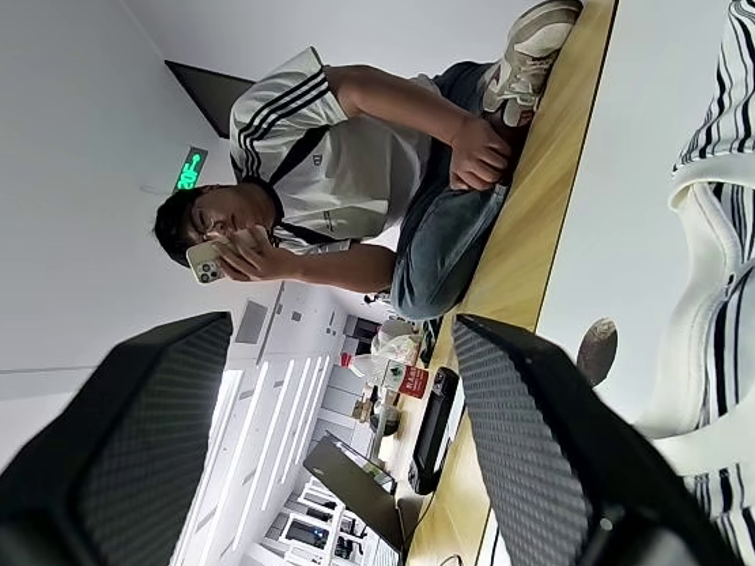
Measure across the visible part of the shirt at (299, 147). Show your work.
Real span: about 47.5 cm
Edge pixels: (237, 100), (397, 222)
Span in the image = sqrt((397 - 237)^2 + (222 - 100)^2) = 201 px
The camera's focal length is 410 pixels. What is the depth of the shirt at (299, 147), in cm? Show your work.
Depth = focal length * real span / span in the image = 410 * 47.5 / 201 = 96.9 cm
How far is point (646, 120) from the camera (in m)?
0.311
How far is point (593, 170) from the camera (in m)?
0.385
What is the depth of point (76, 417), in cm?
6.0
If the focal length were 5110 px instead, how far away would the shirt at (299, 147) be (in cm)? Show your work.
Depth = focal length * real span / span in the image = 5110 * 47.5 / 201 = 1207.6 cm
